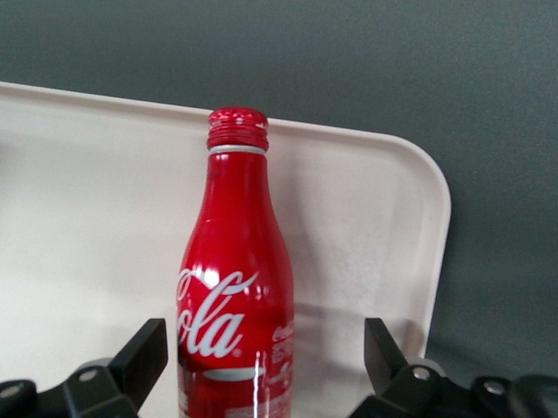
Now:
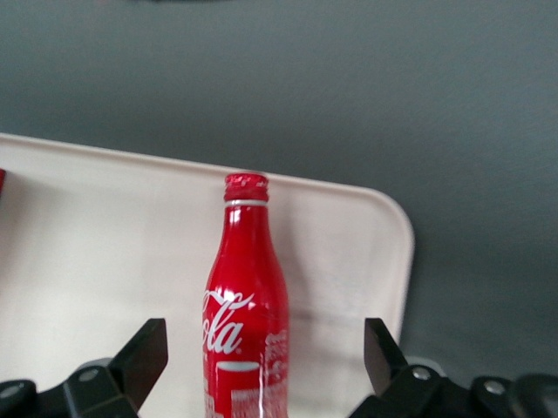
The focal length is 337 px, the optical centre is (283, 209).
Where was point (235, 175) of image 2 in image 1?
[223, 110]
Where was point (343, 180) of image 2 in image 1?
[361, 129]
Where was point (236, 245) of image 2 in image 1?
[223, 206]
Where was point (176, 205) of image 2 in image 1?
[146, 159]
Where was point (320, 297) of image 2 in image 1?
[329, 276]
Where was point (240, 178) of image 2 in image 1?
[229, 115]
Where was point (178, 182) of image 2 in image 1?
[148, 130]
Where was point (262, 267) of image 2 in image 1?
[258, 237]
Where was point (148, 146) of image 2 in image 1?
[110, 84]
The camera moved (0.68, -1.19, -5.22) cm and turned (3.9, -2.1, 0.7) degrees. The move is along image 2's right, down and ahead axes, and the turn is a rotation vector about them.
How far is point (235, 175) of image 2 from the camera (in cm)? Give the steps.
Same point in image 1: (223, 110)
Lens distortion: small
Corrected for the turn = (223, 110) rotated by (-3.9, 2.1, -0.7) degrees = (236, 136)
Shift in y = 136 - 175 = -39 px
Pixels from centre = 136 - 209 = -73 px
Depth = (focal length * move down - pixels from centre * move ahead) / shift = (337 * (-1.19) - (-73) * (-5.22)) / (-39) = (-401.03 - 381.06) / (-39) = -782.09 / (-39) = 20.1 cm
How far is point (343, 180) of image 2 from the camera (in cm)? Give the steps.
Same point in image 1: (361, 129)
Lens distortion: small
Corrected for the turn = (361, 129) rotated by (-3.9, 2.1, -0.7) degrees = (372, 151)
Shift in x = 372 - 343 = 29 px
Pixels from centre = 372 - 283 = 89 px
Depth = (focal length * move right - pixels from centre * move ahead) / shift = (337 * 0.68 - 89 * (-5.22)) / 29 = (229.16 - (-464.58)) / 29 = 693.74 / 29 = 23.9 cm
